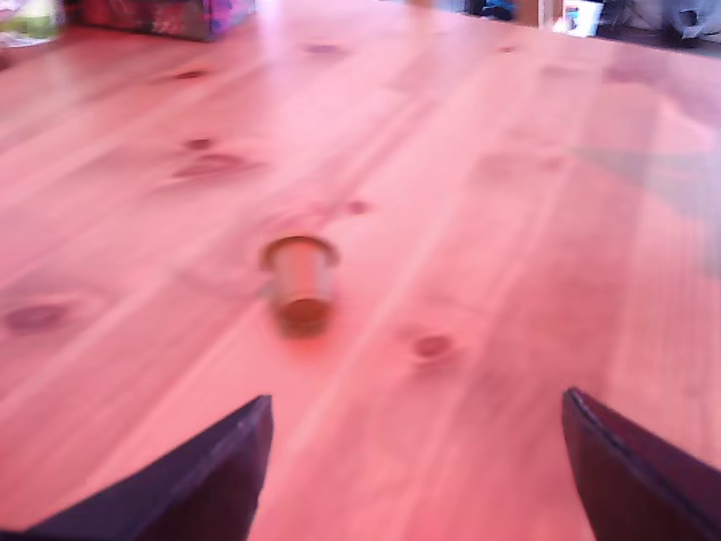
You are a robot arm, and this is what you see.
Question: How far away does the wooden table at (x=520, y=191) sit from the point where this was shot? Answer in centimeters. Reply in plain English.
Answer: The estimated depth of the wooden table at (x=520, y=191) from the camera is 32.6 cm.

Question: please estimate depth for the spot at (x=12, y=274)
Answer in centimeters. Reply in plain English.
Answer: From where the picture was taken, the spot at (x=12, y=274) is about 25.9 cm away.

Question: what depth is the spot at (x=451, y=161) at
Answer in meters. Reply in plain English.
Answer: From where the picture was taken, the spot at (x=451, y=161) is about 0.349 m away.

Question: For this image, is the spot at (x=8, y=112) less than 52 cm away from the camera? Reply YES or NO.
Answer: YES

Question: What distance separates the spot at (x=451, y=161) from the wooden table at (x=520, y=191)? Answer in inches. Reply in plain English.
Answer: The wooden table at (x=520, y=191) lies at a distance from the spot at (x=451, y=161) of about 1.8 in.

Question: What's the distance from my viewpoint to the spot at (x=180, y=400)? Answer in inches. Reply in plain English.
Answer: In camera coordinates, the spot at (x=180, y=400) has a depth of 8.2 in.

